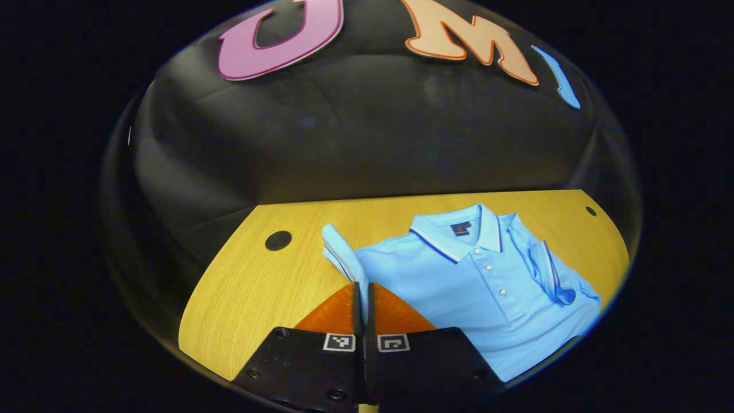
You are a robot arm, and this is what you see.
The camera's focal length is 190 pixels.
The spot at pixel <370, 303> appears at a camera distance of 10.6 centimetres.
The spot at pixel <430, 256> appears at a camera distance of 23.7 centimetres.
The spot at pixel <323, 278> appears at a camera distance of 21.9 centimetres.
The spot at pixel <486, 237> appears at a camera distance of 24.4 centimetres.
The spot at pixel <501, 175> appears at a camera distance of 32.6 centimetres.
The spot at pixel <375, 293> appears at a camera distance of 12.0 centimetres.
